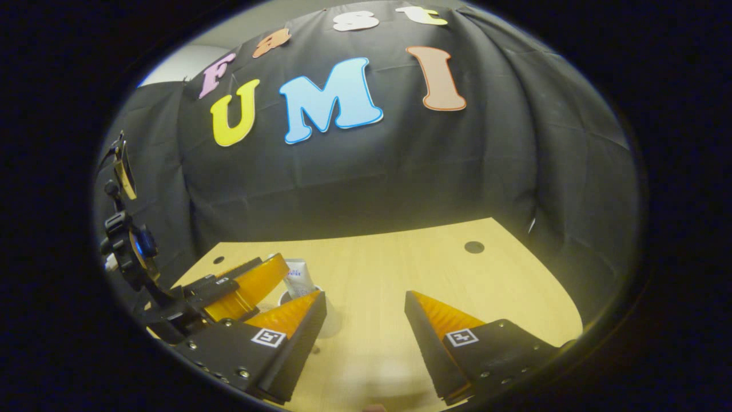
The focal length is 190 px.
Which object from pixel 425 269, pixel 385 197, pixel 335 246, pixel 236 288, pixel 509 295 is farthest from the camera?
pixel 385 197

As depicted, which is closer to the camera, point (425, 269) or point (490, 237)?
point (425, 269)

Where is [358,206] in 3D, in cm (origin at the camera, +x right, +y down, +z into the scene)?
(-2.9, -1.6, 60.0)

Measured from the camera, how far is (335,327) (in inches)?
9.96

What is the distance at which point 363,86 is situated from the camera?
43.7 centimetres

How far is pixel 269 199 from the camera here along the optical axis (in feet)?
2.067

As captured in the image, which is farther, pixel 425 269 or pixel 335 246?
pixel 335 246

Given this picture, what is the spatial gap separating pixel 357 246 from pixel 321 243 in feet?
0.413

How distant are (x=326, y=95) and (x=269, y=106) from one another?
230mm

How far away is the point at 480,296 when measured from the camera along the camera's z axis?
0.818 feet

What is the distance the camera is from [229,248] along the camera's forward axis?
1.881 ft

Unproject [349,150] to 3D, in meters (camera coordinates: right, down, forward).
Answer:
(-0.055, -0.212, 0.530)

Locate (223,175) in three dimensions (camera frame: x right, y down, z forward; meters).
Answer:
(-0.628, -0.178, 0.604)

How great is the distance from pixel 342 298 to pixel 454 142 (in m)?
0.568

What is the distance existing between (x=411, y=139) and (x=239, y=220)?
0.788 m

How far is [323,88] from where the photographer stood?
45.6cm

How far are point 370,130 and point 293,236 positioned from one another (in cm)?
52.0

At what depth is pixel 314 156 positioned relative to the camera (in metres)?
0.552

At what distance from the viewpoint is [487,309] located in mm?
214

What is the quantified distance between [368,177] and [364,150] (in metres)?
0.098

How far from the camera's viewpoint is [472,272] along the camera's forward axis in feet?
1.028

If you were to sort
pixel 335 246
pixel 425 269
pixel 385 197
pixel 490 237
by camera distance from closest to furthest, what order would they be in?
pixel 425 269 < pixel 490 237 < pixel 335 246 < pixel 385 197

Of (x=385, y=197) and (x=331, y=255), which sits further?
(x=385, y=197)
